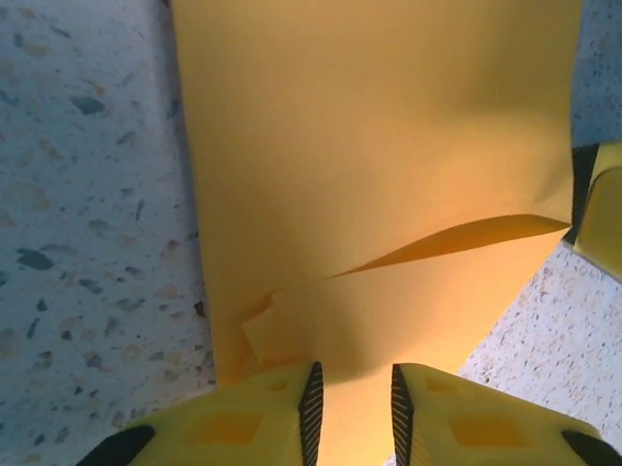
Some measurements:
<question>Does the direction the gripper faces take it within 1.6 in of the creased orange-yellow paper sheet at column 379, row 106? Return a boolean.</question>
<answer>False</answer>
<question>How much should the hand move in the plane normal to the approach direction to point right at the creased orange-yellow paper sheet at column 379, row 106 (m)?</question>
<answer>0.004 m right, 0.055 m up</answer>
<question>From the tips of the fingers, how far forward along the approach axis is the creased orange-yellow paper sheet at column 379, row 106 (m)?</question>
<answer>0.023 m</answer>
